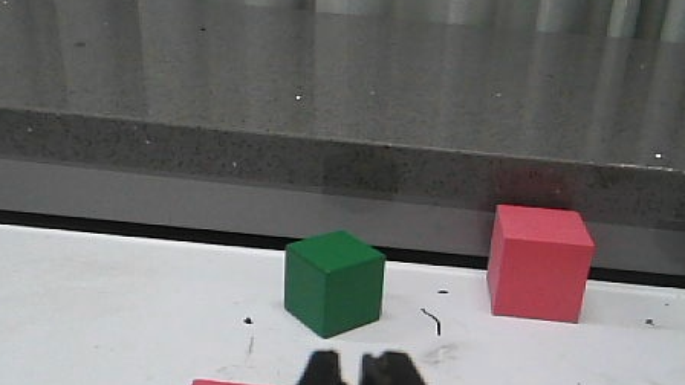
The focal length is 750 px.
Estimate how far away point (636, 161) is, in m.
0.558
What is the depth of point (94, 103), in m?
0.589
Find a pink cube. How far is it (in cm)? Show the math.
Position in the image: (542, 249)
Endpoints: (535, 317), (546, 210)
Size in pixels = √((546 − 535)² + (317 − 210)²) = 108 px
Physical size ≈ 7.7 cm
Distance = focal length × physical size / size in pixels = 750 × 7.7 / 108 = 53.5 cm
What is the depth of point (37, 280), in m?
0.521
